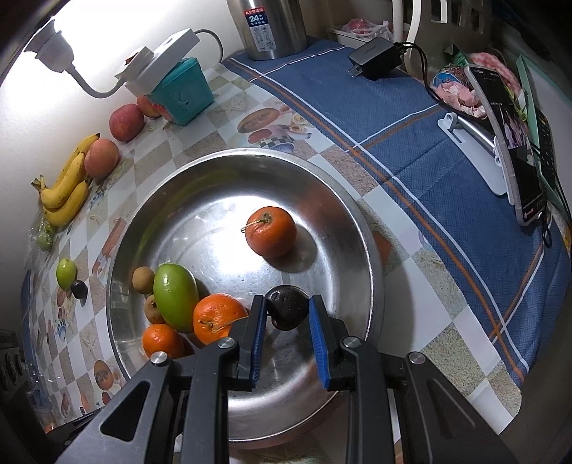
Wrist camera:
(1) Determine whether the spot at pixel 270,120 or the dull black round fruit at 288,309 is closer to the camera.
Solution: dull black round fruit at 288,309
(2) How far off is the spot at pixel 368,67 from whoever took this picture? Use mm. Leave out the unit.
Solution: 206
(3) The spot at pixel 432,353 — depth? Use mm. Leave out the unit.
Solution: 119
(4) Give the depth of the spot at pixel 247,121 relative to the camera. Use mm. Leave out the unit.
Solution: 233
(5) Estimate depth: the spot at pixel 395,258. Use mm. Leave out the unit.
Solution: 148
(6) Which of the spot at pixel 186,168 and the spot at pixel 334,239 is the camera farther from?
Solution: spot at pixel 186,168
